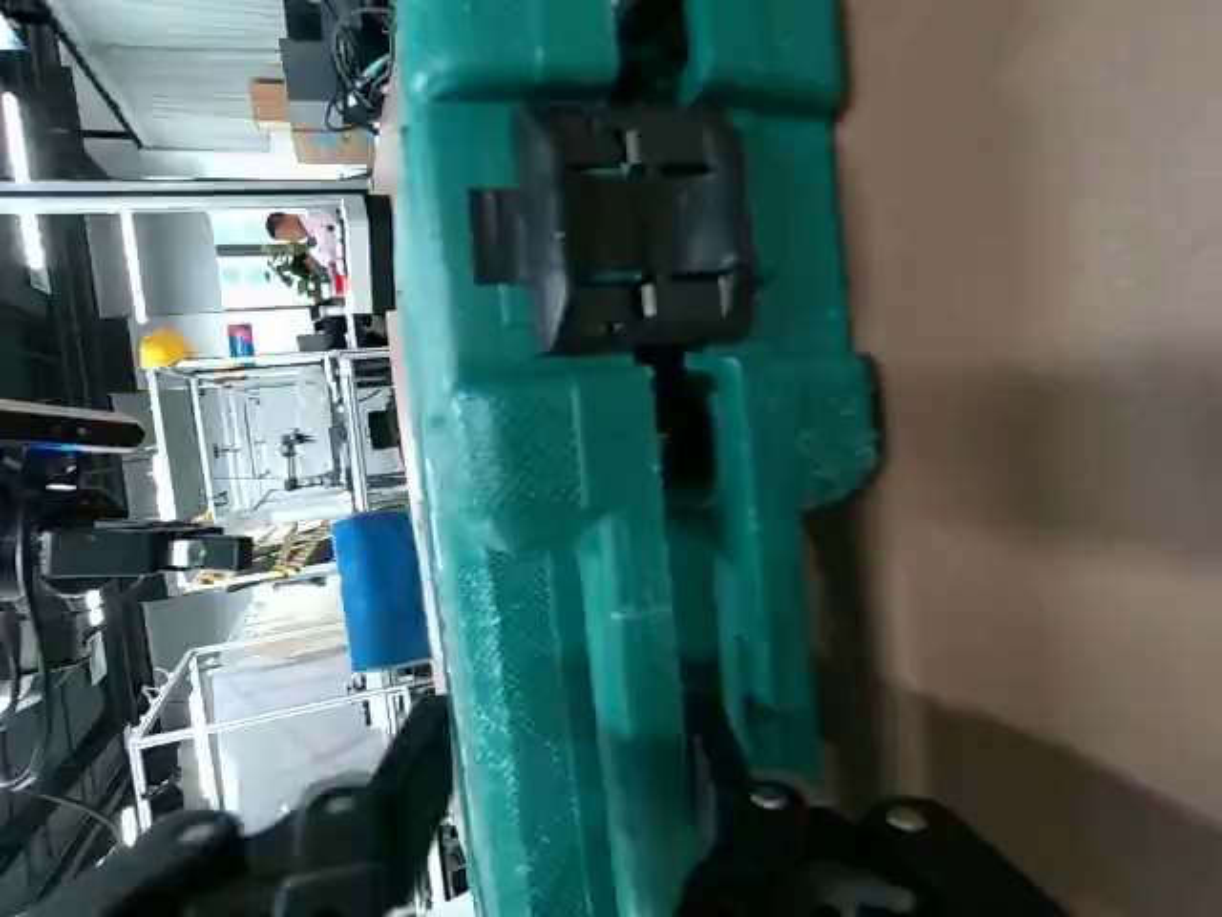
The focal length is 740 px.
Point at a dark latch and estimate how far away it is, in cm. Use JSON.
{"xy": [625, 224], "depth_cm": 13.4}
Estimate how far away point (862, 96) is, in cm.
14.8
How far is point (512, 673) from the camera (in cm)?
13.6
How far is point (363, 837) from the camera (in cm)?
9.8
